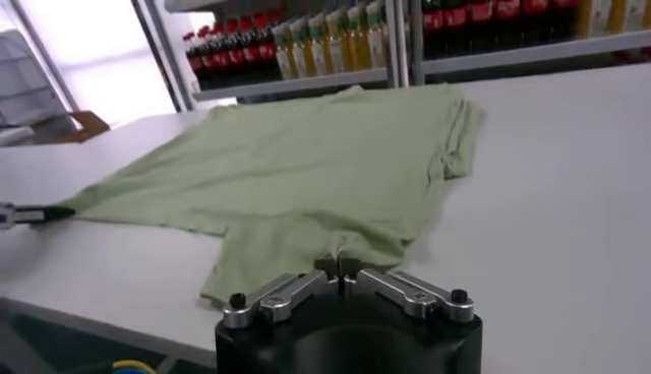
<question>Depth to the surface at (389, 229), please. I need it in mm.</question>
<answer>307</answer>
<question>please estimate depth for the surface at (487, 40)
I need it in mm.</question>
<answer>1045</answer>
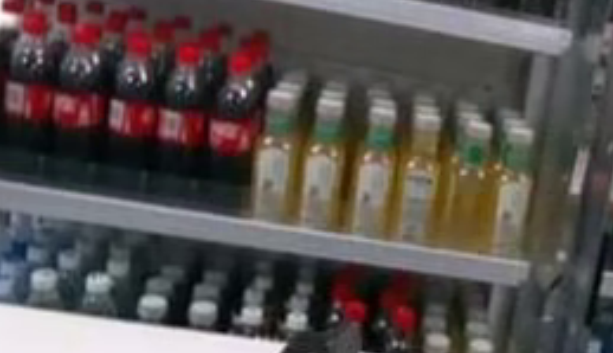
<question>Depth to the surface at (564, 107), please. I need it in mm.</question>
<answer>1115</answer>
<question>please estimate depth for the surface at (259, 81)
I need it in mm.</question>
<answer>1219</answer>
